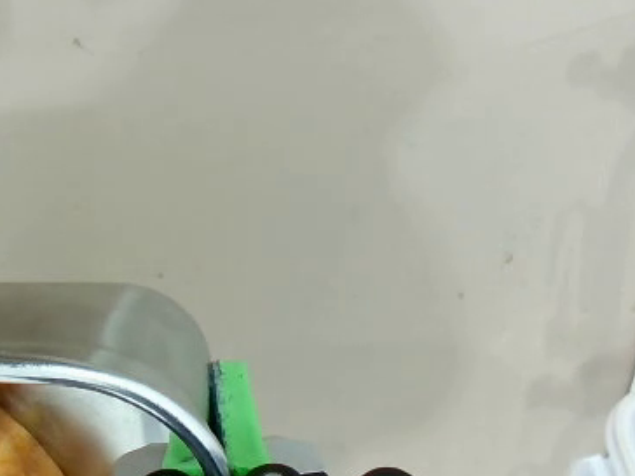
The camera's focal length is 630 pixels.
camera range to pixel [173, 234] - 22.9 centimeters
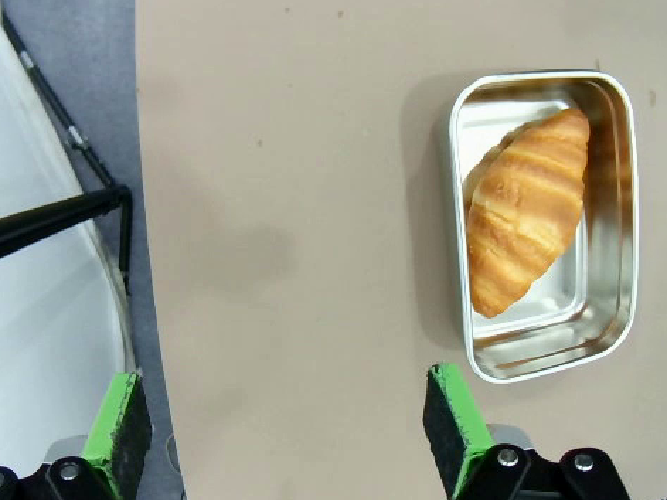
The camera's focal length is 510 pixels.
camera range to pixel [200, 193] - 32.3 centimeters
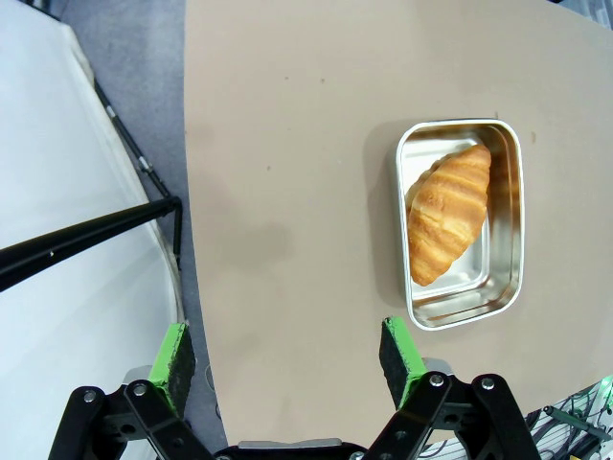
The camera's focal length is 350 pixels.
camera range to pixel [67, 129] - 81.7 centimeters
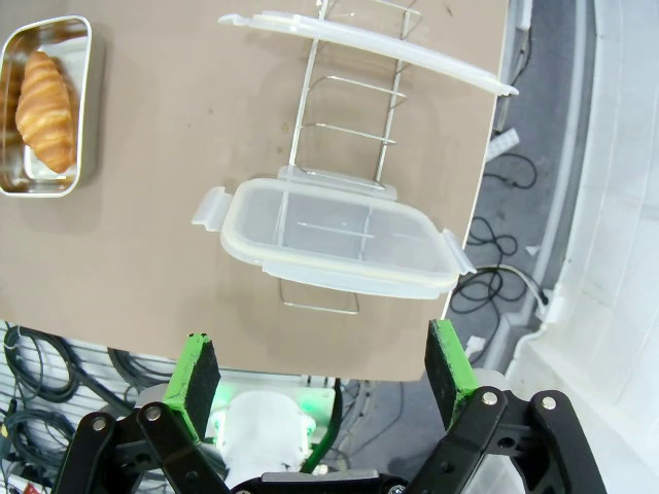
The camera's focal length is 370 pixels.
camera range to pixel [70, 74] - 30.8 centimeters
